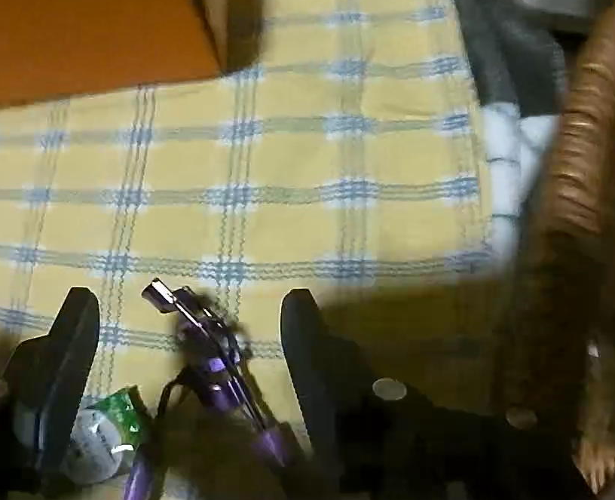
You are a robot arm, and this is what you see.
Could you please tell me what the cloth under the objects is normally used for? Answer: A cloth like this is normally used to cover and protect a surface such as a table.
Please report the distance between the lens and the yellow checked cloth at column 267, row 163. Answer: 0.182 m
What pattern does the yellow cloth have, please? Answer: Blue and white checks
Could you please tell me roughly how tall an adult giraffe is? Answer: About 4.5 to 5.5 metres
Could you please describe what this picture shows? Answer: A gripper's two dark jaws reach over a cloth-covered surface towards a purple and silver metal tool, with a small green and white packet nearby and an orange box-like object at the top left.
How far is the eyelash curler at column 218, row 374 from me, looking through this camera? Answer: 0.163 m
